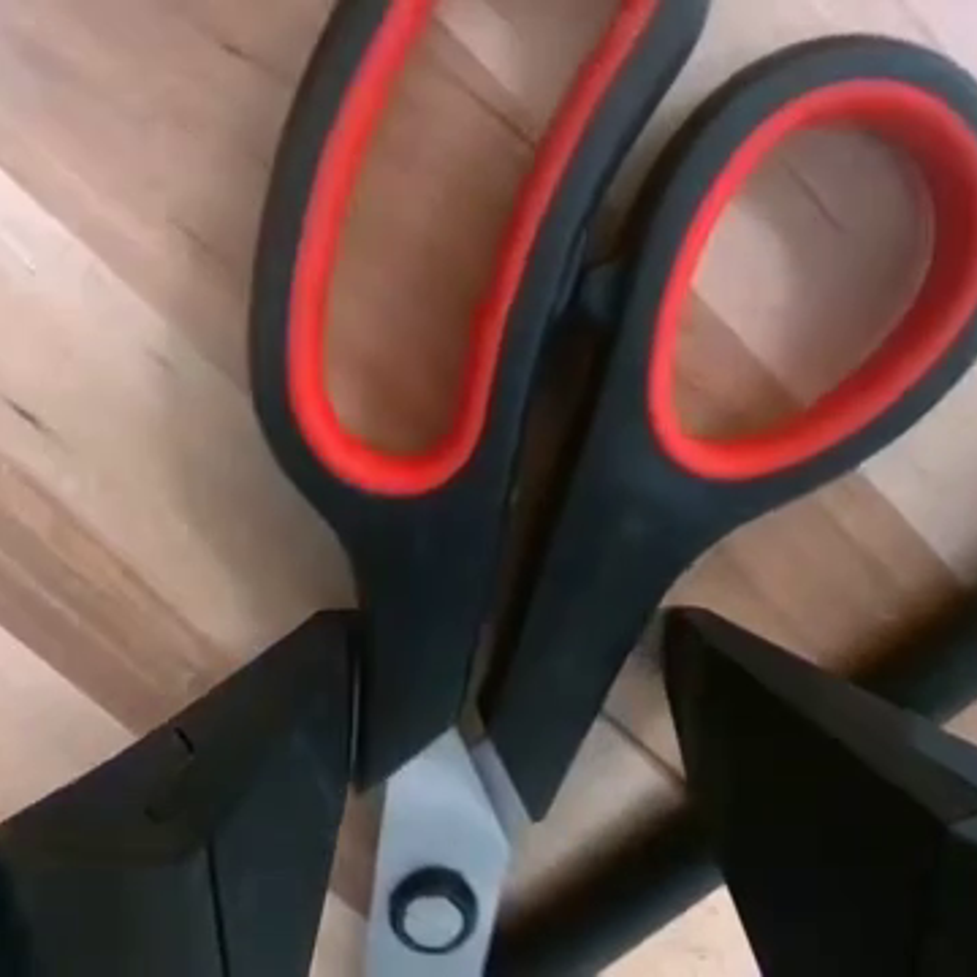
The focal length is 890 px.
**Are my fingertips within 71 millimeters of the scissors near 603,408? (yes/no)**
Yes

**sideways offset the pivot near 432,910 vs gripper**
12 millimeters to the left

